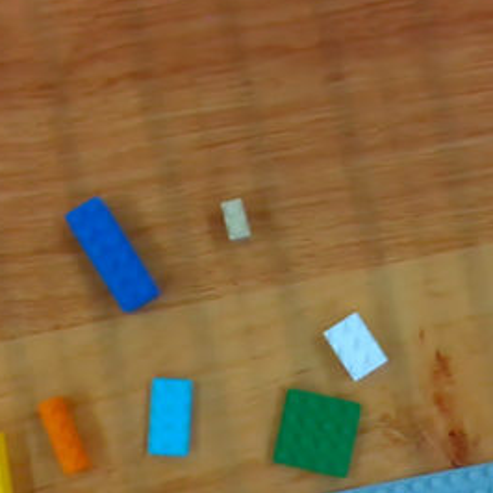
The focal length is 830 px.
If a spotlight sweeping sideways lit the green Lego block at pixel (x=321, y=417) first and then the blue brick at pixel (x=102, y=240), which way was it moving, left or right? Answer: left
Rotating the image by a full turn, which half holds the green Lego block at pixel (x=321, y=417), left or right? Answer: right
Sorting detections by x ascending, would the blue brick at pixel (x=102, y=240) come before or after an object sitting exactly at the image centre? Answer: before
